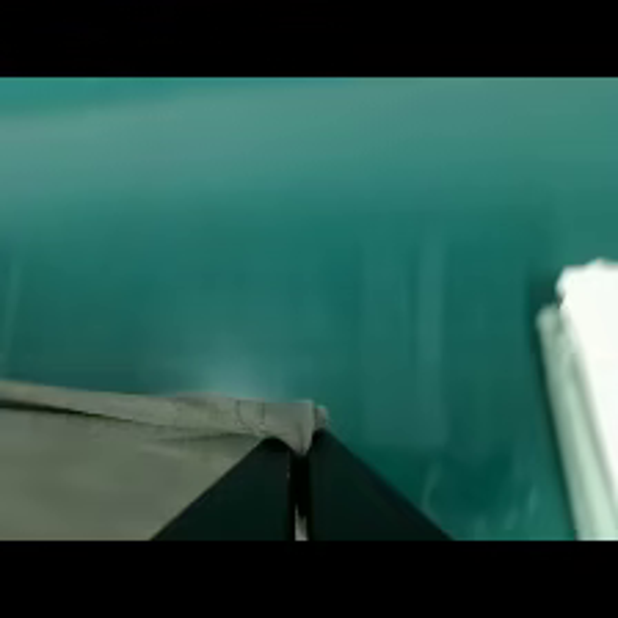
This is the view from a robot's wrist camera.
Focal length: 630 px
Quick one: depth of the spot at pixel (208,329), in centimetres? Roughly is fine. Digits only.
58
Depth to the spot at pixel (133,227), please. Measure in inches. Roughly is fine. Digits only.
24
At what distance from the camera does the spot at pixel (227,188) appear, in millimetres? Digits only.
612
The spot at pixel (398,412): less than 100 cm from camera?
Yep
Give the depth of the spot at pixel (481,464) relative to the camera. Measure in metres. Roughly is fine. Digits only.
0.48
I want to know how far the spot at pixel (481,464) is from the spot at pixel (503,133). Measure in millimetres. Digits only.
292
